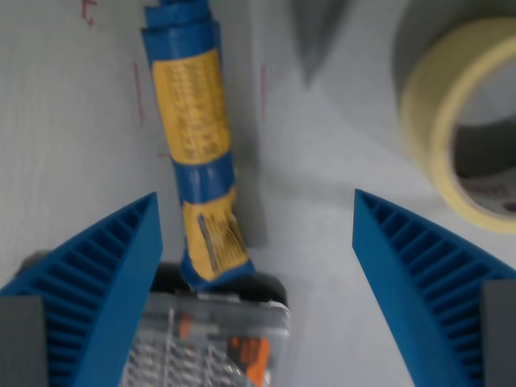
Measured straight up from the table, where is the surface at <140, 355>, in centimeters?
2
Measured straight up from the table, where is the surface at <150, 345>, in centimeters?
2
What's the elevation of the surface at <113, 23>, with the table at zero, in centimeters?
0
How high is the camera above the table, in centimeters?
26
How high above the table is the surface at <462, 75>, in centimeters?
5
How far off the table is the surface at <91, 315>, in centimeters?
17
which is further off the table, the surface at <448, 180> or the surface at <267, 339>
surface at <448, 180>
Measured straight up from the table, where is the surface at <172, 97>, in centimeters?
3
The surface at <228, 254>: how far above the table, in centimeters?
3
